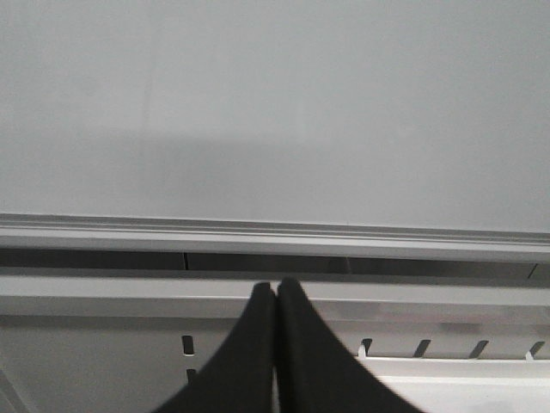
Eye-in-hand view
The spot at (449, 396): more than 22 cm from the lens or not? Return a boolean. true
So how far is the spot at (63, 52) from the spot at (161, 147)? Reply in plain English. My estimate is 5.8 cm.
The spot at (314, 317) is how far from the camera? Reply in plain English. Close to 9.1 cm.
